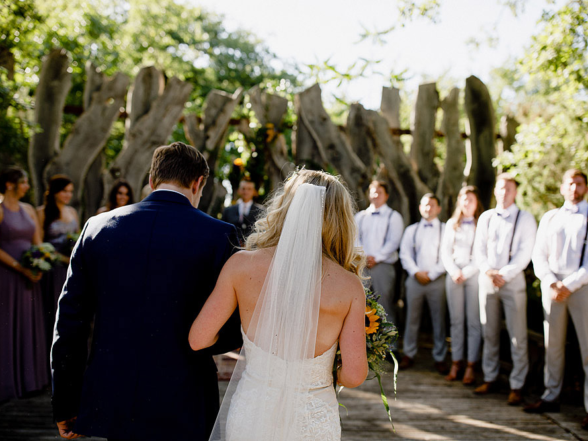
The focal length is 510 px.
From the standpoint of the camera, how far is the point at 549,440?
399 centimetres

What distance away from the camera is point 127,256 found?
2.04 m

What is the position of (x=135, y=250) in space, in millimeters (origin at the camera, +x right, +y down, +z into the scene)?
(-632, 121, 2031)

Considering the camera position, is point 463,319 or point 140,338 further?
point 463,319

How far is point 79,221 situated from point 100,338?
510cm

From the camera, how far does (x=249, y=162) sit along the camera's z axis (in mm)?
7253

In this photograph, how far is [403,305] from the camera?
762cm

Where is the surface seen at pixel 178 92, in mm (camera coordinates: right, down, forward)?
(-1621, -1809, 7174)

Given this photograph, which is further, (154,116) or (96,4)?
(96,4)

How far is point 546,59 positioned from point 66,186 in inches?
214

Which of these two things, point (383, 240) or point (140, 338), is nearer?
point (140, 338)

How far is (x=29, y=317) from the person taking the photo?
15.8 feet

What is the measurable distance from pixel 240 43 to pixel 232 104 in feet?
43.4

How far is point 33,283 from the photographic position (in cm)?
486

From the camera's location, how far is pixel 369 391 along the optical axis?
5.16 metres

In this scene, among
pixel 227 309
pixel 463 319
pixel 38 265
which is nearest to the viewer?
pixel 227 309

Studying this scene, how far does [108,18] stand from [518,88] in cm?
1955

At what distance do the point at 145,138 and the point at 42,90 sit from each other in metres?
1.41

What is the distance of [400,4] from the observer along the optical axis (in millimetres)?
4848

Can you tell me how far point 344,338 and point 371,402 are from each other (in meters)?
3.14

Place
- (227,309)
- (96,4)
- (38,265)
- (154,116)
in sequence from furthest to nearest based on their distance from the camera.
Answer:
(96,4)
(154,116)
(38,265)
(227,309)

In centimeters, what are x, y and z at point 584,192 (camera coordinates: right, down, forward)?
(264, -26, 457)

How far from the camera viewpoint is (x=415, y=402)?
4846mm
